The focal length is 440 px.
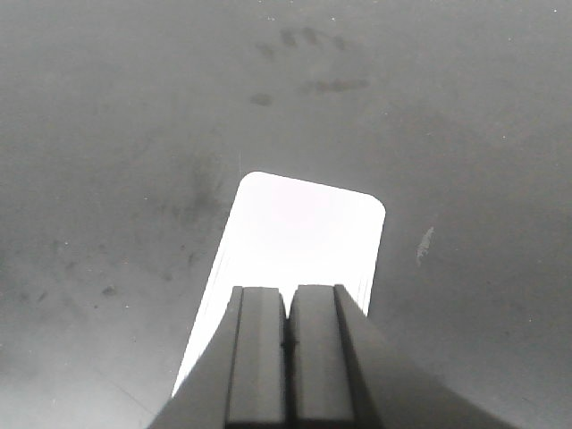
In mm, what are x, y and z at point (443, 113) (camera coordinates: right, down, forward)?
(174, -94, 488)

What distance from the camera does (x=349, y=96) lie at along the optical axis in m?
0.503

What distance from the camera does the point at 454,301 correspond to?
0.401 m

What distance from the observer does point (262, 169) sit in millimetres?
468

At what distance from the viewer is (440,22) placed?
546 mm

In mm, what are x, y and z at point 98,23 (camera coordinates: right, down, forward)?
(-235, -223, 568)

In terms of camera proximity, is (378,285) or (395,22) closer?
(378,285)

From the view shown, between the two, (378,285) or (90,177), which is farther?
(90,177)

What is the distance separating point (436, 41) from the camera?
20.99 inches

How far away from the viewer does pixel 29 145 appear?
0.492m

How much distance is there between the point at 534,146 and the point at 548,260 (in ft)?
0.411

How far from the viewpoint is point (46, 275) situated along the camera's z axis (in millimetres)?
428

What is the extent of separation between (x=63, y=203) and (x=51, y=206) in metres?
0.012

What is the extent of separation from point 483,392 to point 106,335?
0.327 meters

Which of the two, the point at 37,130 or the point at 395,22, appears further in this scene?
the point at 395,22

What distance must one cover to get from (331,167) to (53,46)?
38.1 centimetres

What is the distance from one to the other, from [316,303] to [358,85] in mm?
442

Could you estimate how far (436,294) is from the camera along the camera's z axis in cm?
40.4

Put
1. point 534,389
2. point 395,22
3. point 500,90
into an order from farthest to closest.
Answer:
point 395,22, point 500,90, point 534,389

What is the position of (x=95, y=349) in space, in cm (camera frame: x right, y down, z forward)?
(-16.8, 13.3, 39.7)

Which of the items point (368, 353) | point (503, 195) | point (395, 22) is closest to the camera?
point (368, 353)

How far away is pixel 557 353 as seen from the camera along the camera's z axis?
0.379 metres

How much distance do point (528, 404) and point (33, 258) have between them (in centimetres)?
46.2
